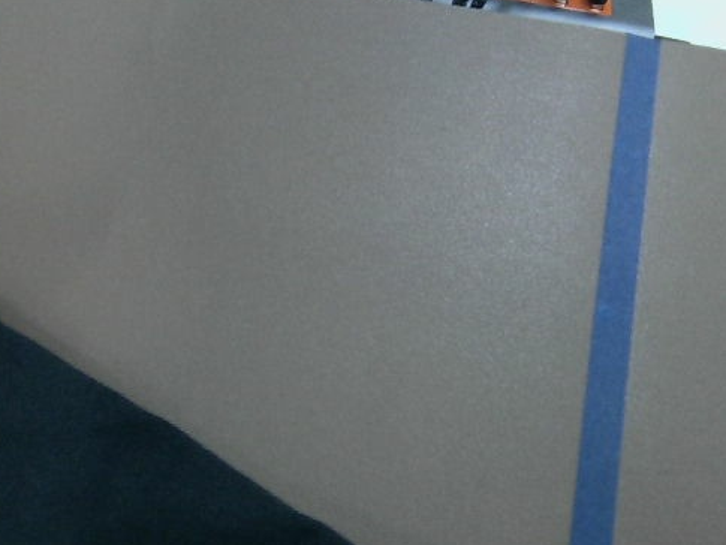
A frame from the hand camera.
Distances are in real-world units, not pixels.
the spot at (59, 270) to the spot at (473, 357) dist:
4.4 inches.
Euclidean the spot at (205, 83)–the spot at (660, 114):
5.2 inches.
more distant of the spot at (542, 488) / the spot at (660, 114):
The spot at (660, 114).
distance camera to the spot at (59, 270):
7.2 inches.
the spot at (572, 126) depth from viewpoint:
7.8 inches.
